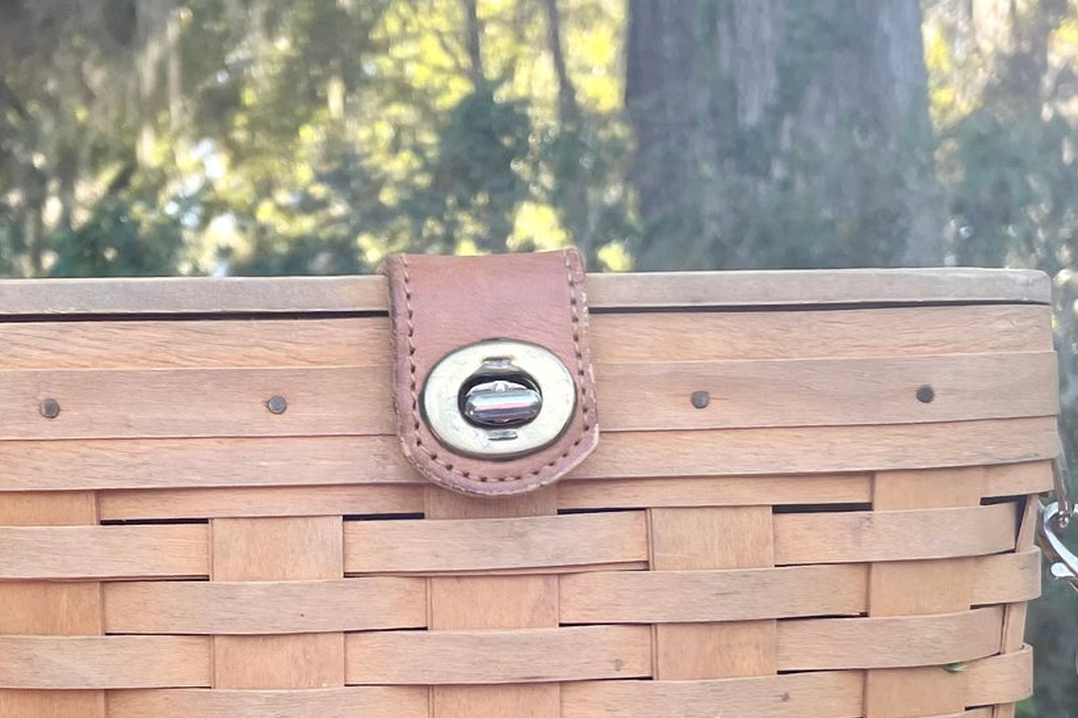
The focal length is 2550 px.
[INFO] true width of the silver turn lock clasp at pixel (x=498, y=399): 2.9 centimetres
